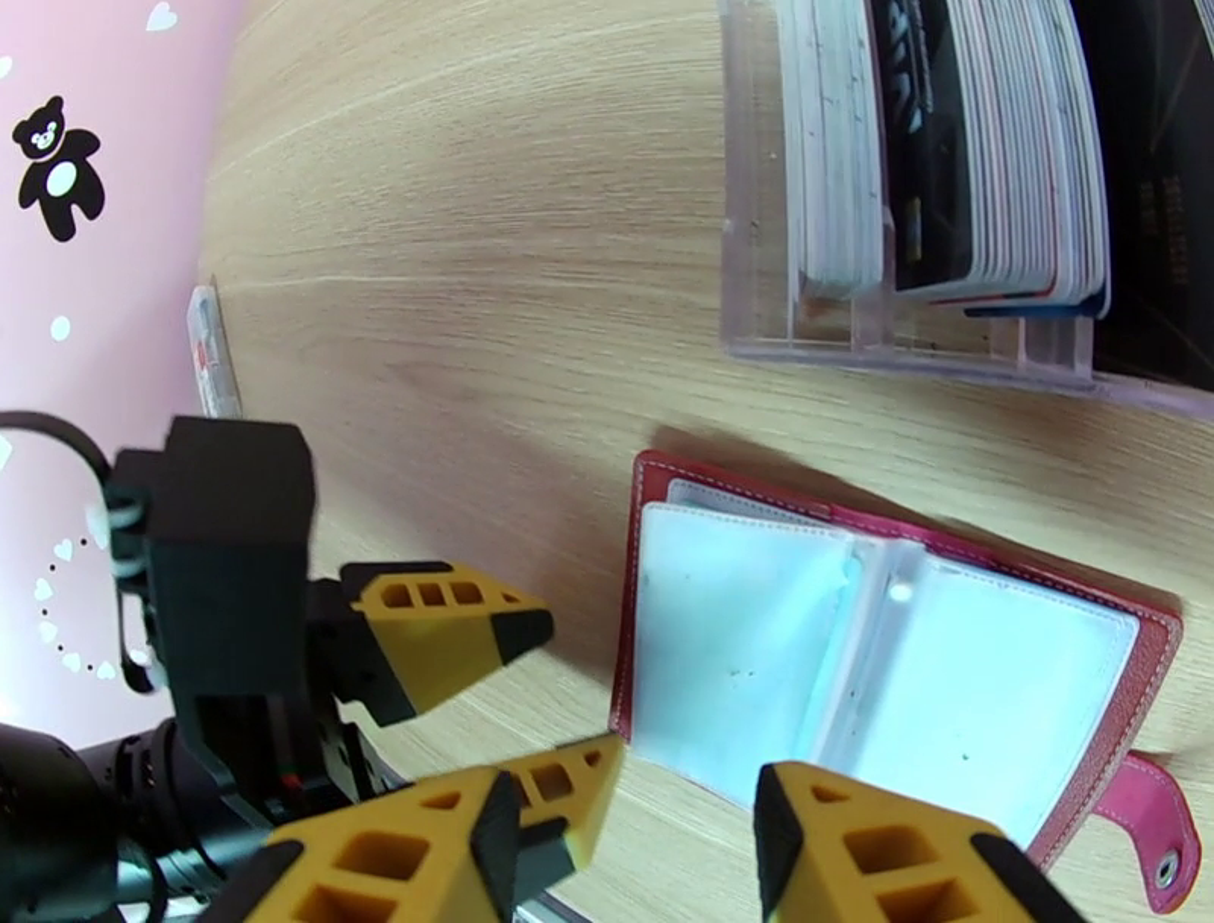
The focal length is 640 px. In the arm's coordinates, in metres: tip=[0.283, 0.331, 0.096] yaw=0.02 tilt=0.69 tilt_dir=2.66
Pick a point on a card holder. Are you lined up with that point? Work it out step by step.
Card holder: at (897, 685)
Spot straight below the gripper: (820, 627)
Gap right in the picture ≈ 0.023 m
Gap up in the picture ≈ -0.013 m
Picture right, in the arm's axes = (cos(yaw), sin(yaw)) = (cos(0.02), sin(0.02)) = (1.000, 0.020)
Picture up, in the arm's axes = (-sin(yaw), cos(yaw)) = (-0.020, 1.000)
Move = gap right * picture right + gap up * picture up = 0.023 * (1.000, 0.020) + (-0.013) * (-0.020, 1.000) = (0.023, -0.013) m
Goal = tip + move = (0.283, 0.331) + (0.023, -0.013) = (0.306, 0.318) m
Length of the move = sqrt(0.023^2 + (-0.013)^2) = 0.026 m
Lined up (within 0.02 m)? 0.026 >= 0.02, so no
